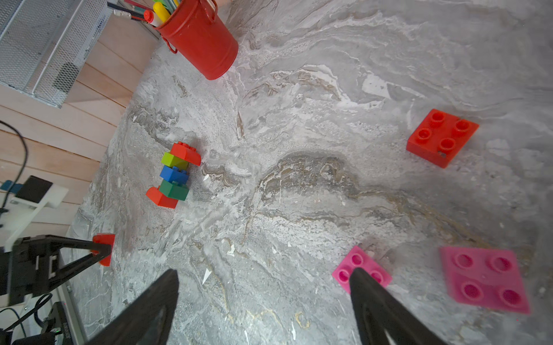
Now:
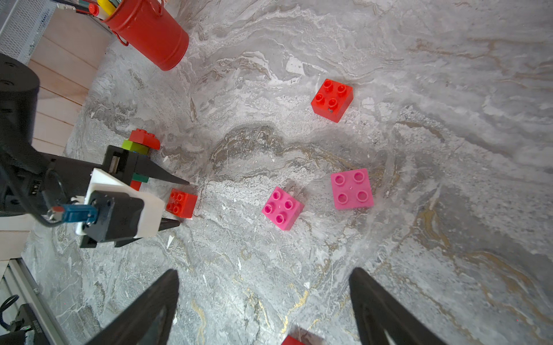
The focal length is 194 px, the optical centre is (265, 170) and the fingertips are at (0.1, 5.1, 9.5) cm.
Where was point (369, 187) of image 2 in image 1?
[521, 285]
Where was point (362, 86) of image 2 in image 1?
[486, 121]
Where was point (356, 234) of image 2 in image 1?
[484, 341]
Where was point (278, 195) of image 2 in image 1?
[360, 260]
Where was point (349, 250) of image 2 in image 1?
out of view
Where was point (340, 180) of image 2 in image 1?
[466, 263]
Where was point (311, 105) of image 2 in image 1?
[406, 141]
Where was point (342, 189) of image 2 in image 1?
[469, 276]
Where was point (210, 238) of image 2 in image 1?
[256, 286]
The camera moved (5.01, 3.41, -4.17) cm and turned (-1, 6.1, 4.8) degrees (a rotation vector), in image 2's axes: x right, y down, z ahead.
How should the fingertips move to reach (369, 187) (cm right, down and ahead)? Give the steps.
In image 1: (521, 285)
Lens distortion: small
With the camera's turn undone = (521, 285) rotated by (1, -6.1, -4.8) degrees = (476, 249)
Shift in x = 476 - 369 = 107 px
Pixels from centre = 476 - 265 = 211 px
Depth = (focal length × move right - pixels from centre × move ahead) / shift = (194 × 5.01 - 211 × (-4.17)) / 107 = (971.94 - (-879.87)) / 107 = 1851.81 / 107 = 17.3 cm
Right of the camera = (x - centre x) × depth / focal length = (369 - 265) × 17.3 / 194 = 9.3 cm
Down from the camera = (y - centre y) × depth / focal length = (187 - 170) × 17.3 / 194 = 1.5 cm
From the fingertips = (right, down, depth) - fingertips = (9.3, 1.5, 17.3) - (0.1, 5.1, 9.5) = (9.2, -3.6, 7.8) cm
Is that point where the fingertips would close? no
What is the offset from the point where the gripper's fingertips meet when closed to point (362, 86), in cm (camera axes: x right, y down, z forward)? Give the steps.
In image 1: (486, 121)
Lens distortion: small
With the camera's turn undone = (486, 121) rotated by (1, -6.1, -4.8) degrees = (440, 107)
Shift in x = 440 - 362 = 78 px
Pixels from centre = 440 - 265 = 175 px
Depth = (focal length × move right - pixels from centre × move ahead) / shift = (194 × 5.01 - 175 × (-4.17)) / 78 = (971.94 - (-729.75)) / 78 = 1701.69 / 78 = 21.8 cm
Right of the camera ≈ 11.0 cm
Down from the camera ≈ -8.8 cm
From the fingertips = (right, down, depth) - fingertips = (11.0, -8.8, 21.8) - (0.1, 5.1, 9.5) = (10.9, -13.9, 12.3) cm
Is that point where the fingertips would close? no
